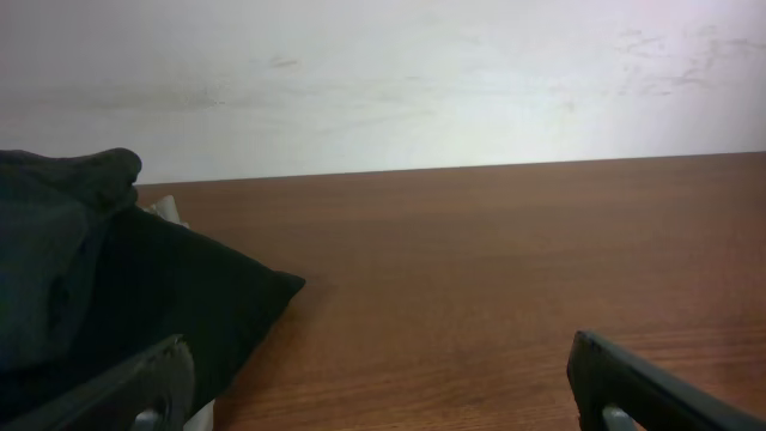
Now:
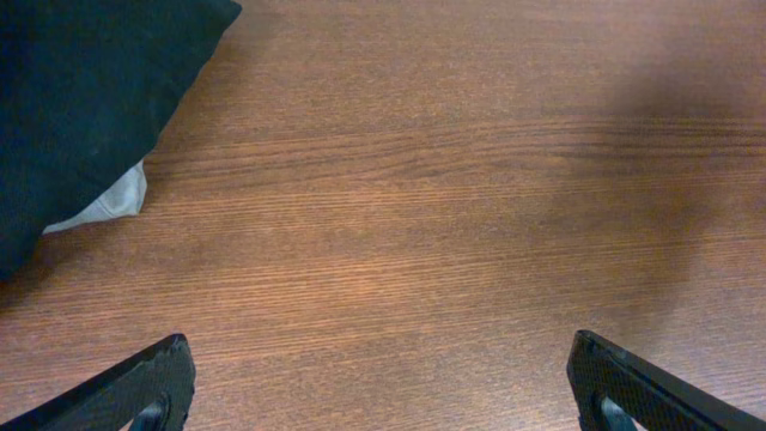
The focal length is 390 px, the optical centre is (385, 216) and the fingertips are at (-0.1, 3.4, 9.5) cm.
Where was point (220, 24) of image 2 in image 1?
[289, 294]
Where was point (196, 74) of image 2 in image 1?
[268, 332]
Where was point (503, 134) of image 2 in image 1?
[534, 359]
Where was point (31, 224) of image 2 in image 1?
out of view
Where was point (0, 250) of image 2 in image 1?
out of view
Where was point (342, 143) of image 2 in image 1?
[387, 379]
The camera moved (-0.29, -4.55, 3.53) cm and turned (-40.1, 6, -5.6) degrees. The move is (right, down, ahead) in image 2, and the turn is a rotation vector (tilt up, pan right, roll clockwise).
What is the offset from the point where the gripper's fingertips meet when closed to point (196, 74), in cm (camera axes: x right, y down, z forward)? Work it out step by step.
Same point in image 1: (268, 332)
Lens distortion: small
With the camera's turn undone = (268, 332) rotated by (40.1, -6, 5.6) degrees = (215, 29)
Parallax in y = 29 - 74 = -45 px
Pixels from centre = 29 - 216 = -187 px
Depth = (focal length · move down - pixels from centre · move ahead) / parallax = (390 · (-4.55) - (-187) · 3.53) / (-45) = (-1774.5 - (-660.11)) / (-45) = -1114.39 / (-45) = 24.8 cm
Right of the camera ≈ -12.1 cm
Down from the camera ≈ -9.1 cm
From the fingertips = (right, down, depth) - fingertips = (-12.1, -9.1, 24.8) - (-0.1, 3.4, 9.5) = (-12.0, -12.5, 15.3) cm
Would the fingertips close on that exact spot? no
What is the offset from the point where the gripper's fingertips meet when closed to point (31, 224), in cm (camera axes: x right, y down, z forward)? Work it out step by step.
Same point in image 1: out of view, so can't triangulate
Depth ≈ 17.4 cm
Right of the camera ≈ -16.0 cm
Down from the camera ≈ 0.4 cm
From the fingertips = (right, down, depth) - fingertips = (-16.0, 0.4, 17.4) - (-0.1, 3.4, 9.5) = (-15.9, -3.0, 7.9) cm
Would the fingertips close on that exact spot? no
